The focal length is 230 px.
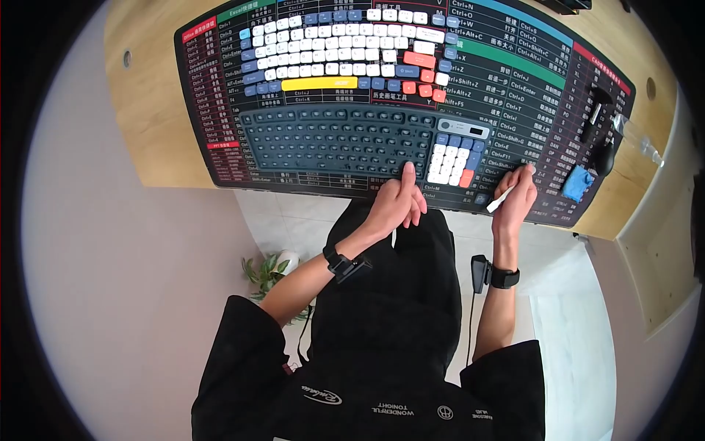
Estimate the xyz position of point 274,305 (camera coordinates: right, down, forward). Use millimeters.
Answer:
(-154, 132, 341)

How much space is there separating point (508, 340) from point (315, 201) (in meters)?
1.465

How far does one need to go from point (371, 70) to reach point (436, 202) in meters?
0.262

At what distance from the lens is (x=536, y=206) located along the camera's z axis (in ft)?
1.216

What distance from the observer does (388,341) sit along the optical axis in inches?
15.10

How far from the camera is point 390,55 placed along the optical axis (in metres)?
0.228

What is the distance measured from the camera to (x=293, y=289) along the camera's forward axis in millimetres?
351

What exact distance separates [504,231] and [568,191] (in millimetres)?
190

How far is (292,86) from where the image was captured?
0.271 m

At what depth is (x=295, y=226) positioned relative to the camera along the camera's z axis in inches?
72.41

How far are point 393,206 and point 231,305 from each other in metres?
0.296

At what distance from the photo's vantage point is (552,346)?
1383 millimetres

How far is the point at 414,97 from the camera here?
27.4cm

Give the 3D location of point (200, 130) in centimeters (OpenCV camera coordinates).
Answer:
(-34.7, -20.2, 34.4)

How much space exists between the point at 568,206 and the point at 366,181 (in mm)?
454

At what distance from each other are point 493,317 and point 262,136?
1.722 ft

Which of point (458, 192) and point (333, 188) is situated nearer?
point (458, 192)

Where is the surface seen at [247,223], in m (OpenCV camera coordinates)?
(-1.080, -0.033, 1.859)

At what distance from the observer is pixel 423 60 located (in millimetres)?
225
